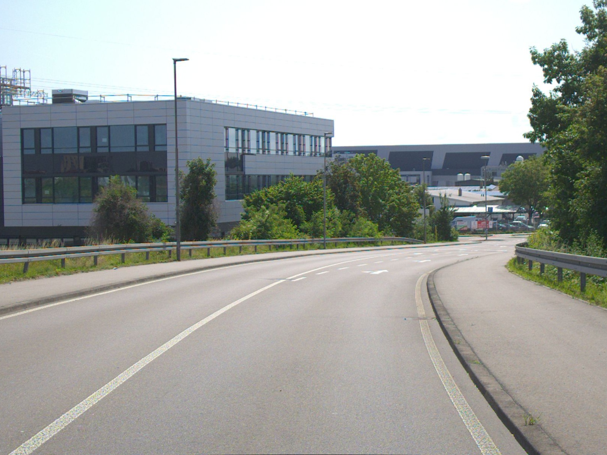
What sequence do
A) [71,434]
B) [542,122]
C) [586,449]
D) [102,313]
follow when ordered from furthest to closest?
[542,122]
[102,313]
[71,434]
[586,449]

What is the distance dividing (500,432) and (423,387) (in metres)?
2.49

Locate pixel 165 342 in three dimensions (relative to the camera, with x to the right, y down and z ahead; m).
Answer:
(-1.66, 1.38, 15.67)

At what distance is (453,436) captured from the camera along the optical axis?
908cm

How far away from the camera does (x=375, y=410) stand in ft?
33.6

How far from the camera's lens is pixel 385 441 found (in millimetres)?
8876

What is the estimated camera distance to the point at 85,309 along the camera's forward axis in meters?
21.6

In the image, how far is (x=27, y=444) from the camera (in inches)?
336

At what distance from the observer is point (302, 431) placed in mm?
9234

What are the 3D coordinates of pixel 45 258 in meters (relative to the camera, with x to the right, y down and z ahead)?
(-6.58, 0.79, 33.18)

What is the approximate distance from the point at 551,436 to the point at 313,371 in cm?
472

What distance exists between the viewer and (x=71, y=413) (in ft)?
32.5

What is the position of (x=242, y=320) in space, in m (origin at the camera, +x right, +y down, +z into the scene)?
(-0.91, 1.40, 19.59)

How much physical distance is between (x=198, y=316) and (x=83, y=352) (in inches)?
229

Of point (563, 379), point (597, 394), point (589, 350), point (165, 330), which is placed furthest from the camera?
point (165, 330)

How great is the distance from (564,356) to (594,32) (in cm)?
4202

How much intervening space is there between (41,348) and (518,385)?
6195 mm

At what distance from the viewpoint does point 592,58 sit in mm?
50369

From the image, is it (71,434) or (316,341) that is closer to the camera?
(71,434)

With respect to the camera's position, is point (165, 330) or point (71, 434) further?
point (165, 330)

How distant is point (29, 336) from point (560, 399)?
822 cm

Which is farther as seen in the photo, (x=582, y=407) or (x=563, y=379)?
(x=563, y=379)

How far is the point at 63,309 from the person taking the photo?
2175cm
